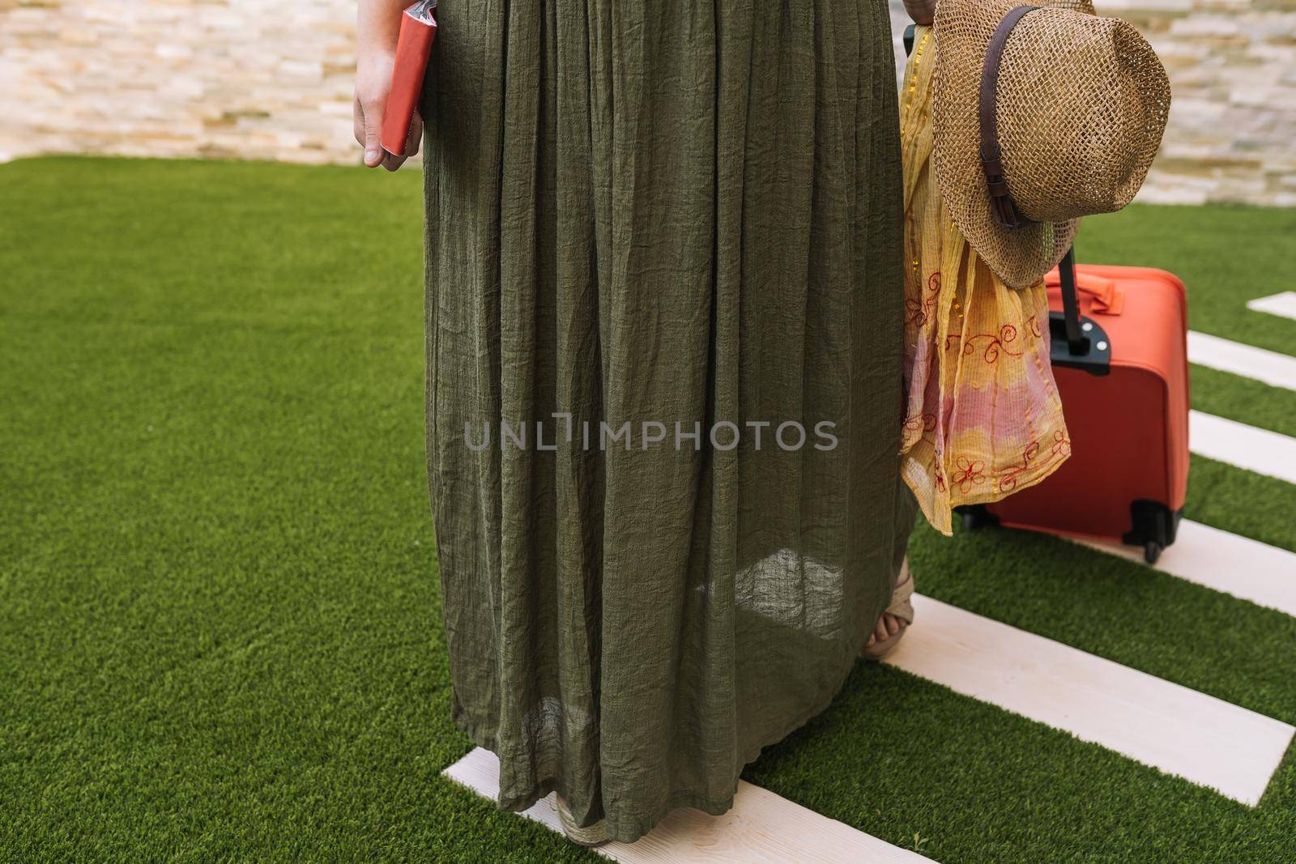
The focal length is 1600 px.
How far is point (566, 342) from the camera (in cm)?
192.9
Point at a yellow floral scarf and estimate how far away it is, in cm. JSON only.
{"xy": [967, 346], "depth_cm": 214.6}
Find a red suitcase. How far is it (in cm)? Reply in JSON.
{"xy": [1114, 410], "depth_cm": 251.6}
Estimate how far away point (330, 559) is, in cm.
272.2
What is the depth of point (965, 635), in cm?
256.8
